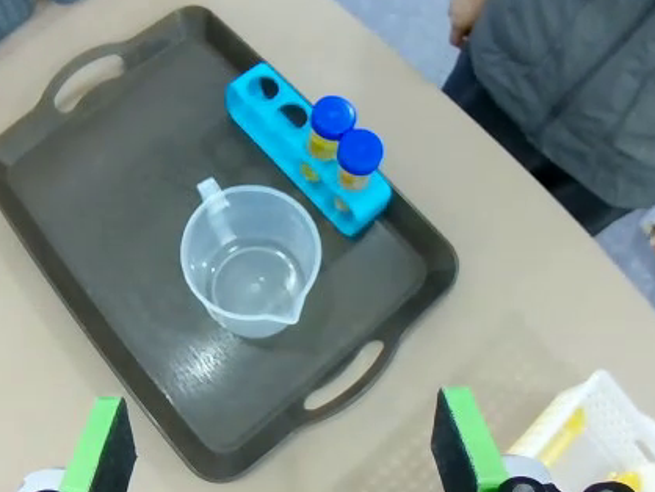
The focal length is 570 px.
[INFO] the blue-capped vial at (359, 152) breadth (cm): 3.2
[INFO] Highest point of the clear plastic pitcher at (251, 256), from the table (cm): 11.3
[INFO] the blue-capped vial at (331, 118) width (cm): 2.9
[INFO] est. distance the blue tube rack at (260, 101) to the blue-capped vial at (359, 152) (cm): 12.2
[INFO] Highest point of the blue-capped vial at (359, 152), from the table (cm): 11.9
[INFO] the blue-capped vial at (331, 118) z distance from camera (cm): 41.5
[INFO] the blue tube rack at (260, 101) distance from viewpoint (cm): 48.3
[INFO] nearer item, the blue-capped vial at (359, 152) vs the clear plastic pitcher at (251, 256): blue-capped vial
